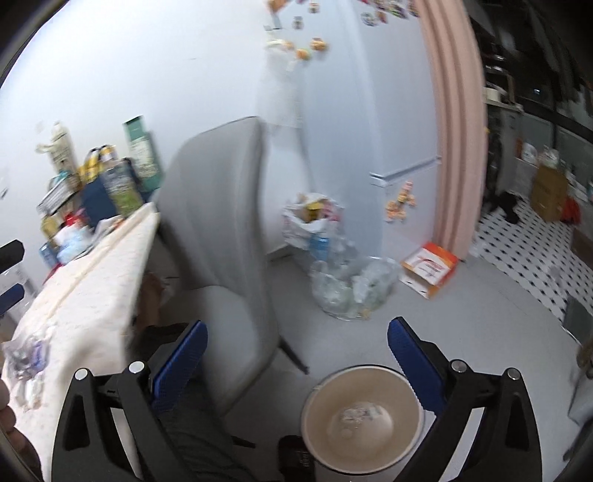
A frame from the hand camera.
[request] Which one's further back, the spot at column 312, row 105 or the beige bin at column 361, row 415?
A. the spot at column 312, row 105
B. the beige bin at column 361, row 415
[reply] A.
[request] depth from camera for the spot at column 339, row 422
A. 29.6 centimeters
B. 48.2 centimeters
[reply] B.
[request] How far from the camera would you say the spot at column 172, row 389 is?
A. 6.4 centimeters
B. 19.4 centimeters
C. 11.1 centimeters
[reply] A.
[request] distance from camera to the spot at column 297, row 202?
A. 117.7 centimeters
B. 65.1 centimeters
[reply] A.
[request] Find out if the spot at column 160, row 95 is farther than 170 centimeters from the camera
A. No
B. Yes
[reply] A.
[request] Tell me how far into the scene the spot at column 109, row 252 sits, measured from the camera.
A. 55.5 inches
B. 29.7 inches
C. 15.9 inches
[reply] C.
